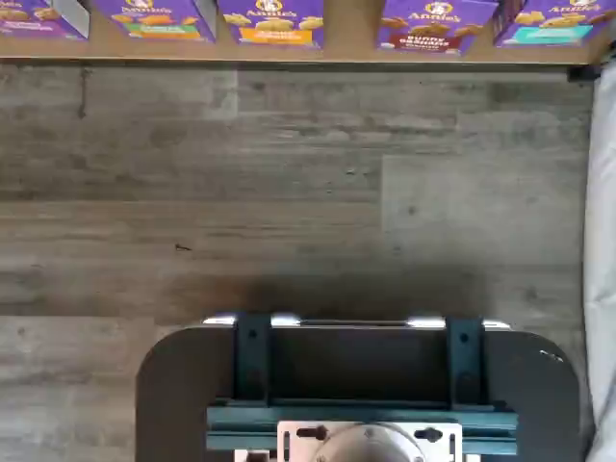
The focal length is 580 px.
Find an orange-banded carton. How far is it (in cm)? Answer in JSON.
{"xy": [273, 22], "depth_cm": 81.4}
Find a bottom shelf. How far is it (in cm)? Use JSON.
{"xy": [347, 44], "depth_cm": 92.4}
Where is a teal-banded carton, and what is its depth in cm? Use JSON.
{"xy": [553, 24], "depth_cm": 83.0}
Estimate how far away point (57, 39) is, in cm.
93.7
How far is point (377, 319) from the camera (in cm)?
99.1
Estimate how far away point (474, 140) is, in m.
0.987
